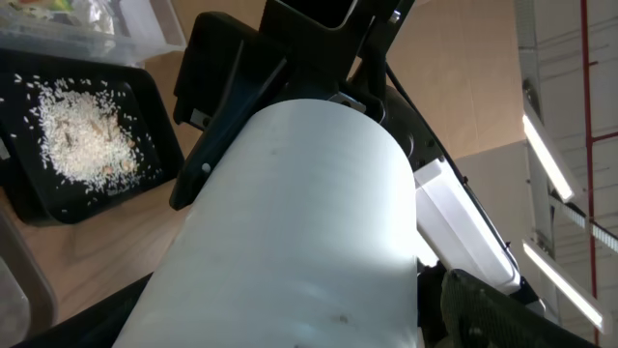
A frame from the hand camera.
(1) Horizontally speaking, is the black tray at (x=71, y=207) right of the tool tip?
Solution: No.
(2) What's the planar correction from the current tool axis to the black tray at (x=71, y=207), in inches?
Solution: 11 in left, 5 in down.
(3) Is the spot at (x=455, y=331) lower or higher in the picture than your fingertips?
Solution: Lower.
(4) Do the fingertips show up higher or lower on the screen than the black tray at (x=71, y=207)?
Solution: Lower.
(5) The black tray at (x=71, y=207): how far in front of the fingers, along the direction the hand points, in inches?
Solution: 10 in.
